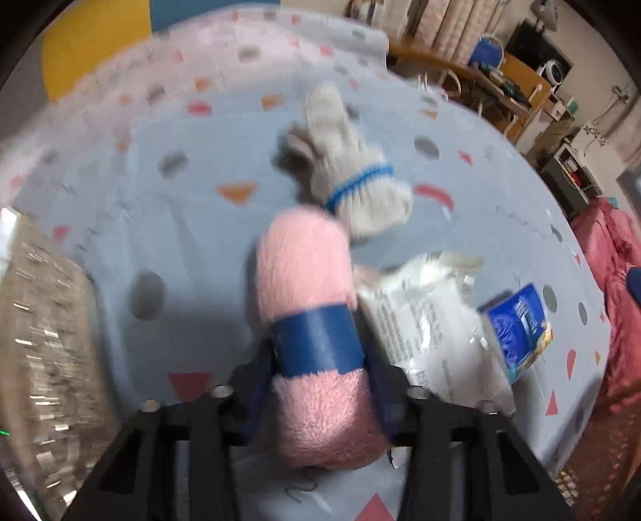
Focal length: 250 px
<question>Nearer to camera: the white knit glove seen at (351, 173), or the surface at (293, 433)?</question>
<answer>the surface at (293, 433)</answer>
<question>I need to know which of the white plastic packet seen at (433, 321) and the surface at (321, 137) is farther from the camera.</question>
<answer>the surface at (321, 137)</answer>
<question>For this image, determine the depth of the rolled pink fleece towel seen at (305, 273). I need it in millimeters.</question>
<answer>112mm</answer>
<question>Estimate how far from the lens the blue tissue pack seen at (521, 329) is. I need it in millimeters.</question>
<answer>120mm</answer>
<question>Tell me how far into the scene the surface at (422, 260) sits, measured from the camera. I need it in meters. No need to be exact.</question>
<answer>0.13m</answer>
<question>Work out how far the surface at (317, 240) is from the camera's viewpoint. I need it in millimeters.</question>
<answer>119mm</answer>
